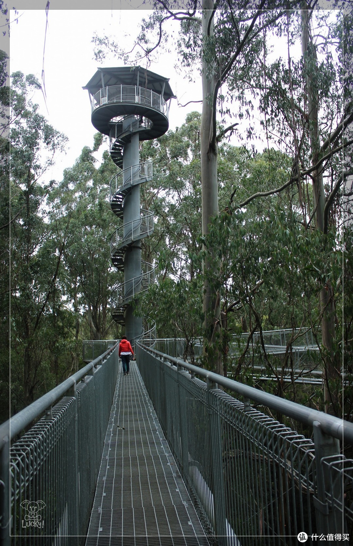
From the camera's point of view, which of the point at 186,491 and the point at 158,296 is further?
the point at 158,296

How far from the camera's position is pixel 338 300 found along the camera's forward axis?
899 cm

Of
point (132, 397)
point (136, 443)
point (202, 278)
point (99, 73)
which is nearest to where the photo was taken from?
point (136, 443)

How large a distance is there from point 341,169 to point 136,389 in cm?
739

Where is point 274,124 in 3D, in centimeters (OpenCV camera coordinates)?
(203, -309, 962)

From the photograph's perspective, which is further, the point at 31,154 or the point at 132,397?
the point at 31,154

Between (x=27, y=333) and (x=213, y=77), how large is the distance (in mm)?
16266

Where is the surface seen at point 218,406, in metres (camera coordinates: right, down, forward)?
(0.28, 0.89, 3.07)

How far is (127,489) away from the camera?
4.65m

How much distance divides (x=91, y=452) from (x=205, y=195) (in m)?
8.28

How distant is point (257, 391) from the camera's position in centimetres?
232

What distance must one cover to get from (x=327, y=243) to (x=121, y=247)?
2118 cm

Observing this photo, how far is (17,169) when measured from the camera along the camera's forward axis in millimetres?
21047

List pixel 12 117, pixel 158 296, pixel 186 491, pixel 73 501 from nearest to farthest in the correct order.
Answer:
pixel 73 501 < pixel 186 491 < pixel 158 296 < pixel 12 117

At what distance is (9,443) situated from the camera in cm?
155

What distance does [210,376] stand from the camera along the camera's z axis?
3281mm

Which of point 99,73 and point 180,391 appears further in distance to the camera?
point 99,73

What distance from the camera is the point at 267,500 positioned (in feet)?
7.06

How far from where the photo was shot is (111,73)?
28.0 m

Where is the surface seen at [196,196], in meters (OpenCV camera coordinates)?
(1.01, -3.81, 22.97)

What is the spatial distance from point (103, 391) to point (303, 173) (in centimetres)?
587

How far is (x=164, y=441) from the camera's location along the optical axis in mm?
6578

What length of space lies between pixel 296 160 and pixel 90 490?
282 inches
